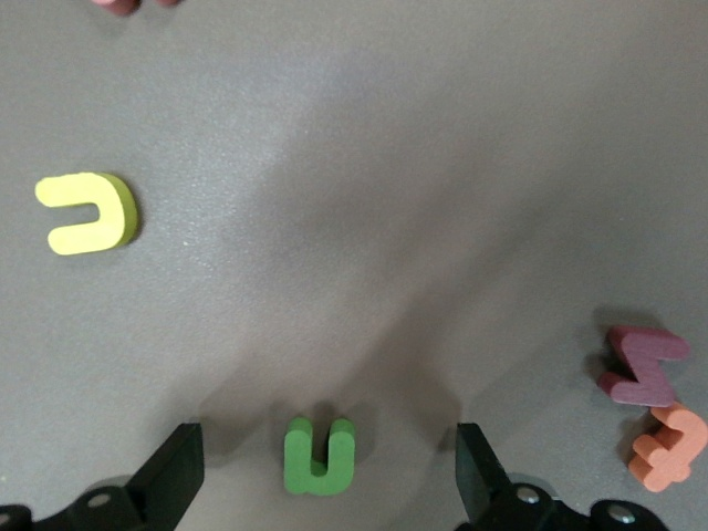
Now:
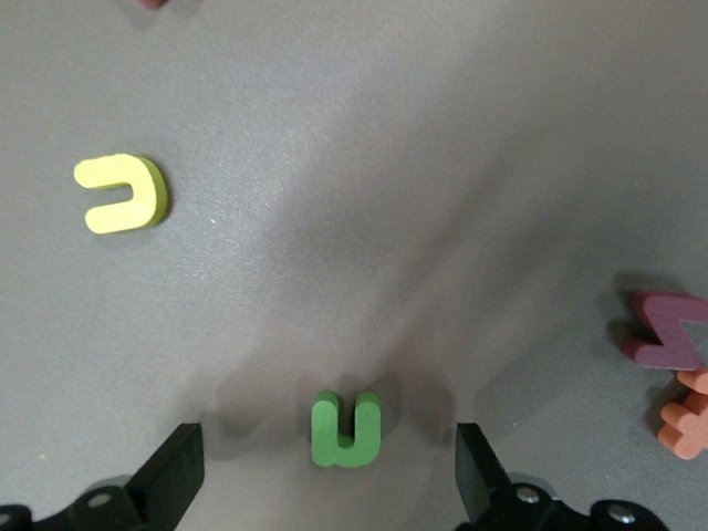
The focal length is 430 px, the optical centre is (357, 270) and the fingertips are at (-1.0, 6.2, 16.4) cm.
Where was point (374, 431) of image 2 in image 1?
[347, 461]
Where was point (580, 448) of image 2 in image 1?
[552, 477]
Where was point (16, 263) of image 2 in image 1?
out of view
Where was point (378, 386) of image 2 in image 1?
[353, 414]
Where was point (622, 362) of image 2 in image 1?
[597, 395]
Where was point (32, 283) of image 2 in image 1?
out of view
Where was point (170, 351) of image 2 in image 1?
[140, 374]
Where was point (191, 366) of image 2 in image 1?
[162, 390]
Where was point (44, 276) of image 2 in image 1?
[5, 294]
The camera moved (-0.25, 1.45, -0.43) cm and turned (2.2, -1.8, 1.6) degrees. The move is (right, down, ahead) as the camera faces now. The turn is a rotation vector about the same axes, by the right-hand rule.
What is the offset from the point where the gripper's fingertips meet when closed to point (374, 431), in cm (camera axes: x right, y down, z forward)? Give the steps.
Match in image 1: (347, 461)
Lens distortion: small
Corrected for the turn = (347, 461) rotated by (-2.2, 1.8, -1.6) degrees = (366, 481)
Shift in y = 481 - 431 = 50 px
Pixels from centre = 481 - 270 = 211 px
Depth = (focal length * move down - pixels from centre * move ahead) / shift = (430 * 1.45 - 211 * (-0.43)) / 50 = (623.5 - (-90.73)) / 50 = 714.23 / 50 = 14.3 cm
Right of the camera = (x - centre x) * depth / focal length = (374 - 357) * 14.3 / 430 = 0.6 cm
Down from the camera = (y - centre y) * depth / focal length = (431 - 270) * 14.3 / 430 = 5.4 cm
Offset = (right, down, depth) - fingertips = (0.6, 5.4, 14.3) - (-1.0, 6.2, 16.4) = (1.6, -0.8, -2.1) cm
Would closing now pinch that exact spot? yes
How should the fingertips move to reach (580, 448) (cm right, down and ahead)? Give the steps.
Match in image 1: (552, 477)
Lens distortion: small
Corrected for the turn = (552, 477) rotated by (-2.2, 1.8, -1.6) degrees = (579, 495)
Shift in y = 495 - 448 = 47 px
Pixels from centre = 495 - 270 = 225 px
Depth = (focal length * move down - pixels from centre * move ahead) / shift = (430 * 1.45 - 225 * (-0.43)) / 47 = (623.5 - (-96.75)) / 47 = 720.25 / 47 = 15.3 cm
Right of the camera = (x - centre x) * depth / focal length = (580 - 357) * 15.3 / 430 = 7.9 cm
Down from the camera = (y - centre y) * depth / focal length = (448 - 270) * 15.3 / 430 = 6.3 cm
Offset = (right, down, depth) - fingertips = (7.9, 6.3, 15.3) - (-1.0, 6.2, 16.4) = (8.9, 0.1, -1.1) cm
Would closing now pinch that exact spot? no
